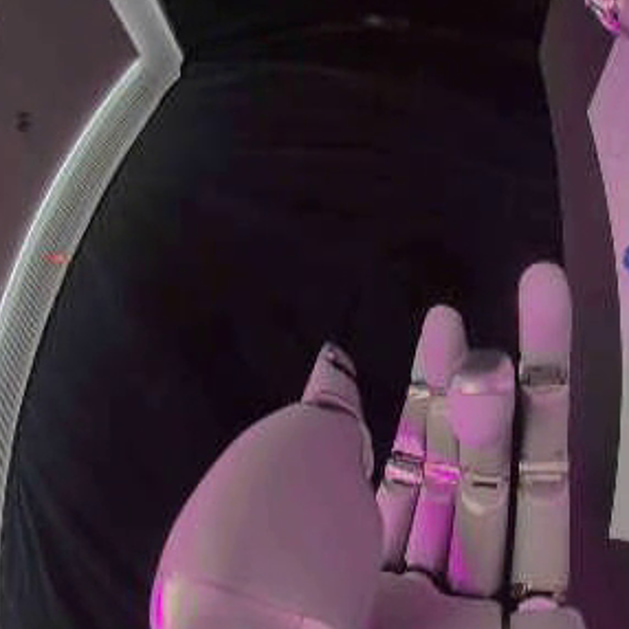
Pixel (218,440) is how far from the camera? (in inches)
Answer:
25.3 inches
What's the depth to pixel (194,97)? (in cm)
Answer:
118.5 centimeters
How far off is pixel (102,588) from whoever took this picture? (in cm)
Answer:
57.5 centimeters
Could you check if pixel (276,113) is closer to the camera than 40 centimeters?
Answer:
no
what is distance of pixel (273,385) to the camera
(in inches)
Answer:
25.9 inches
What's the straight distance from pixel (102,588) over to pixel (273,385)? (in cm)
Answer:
72.6 centimeters
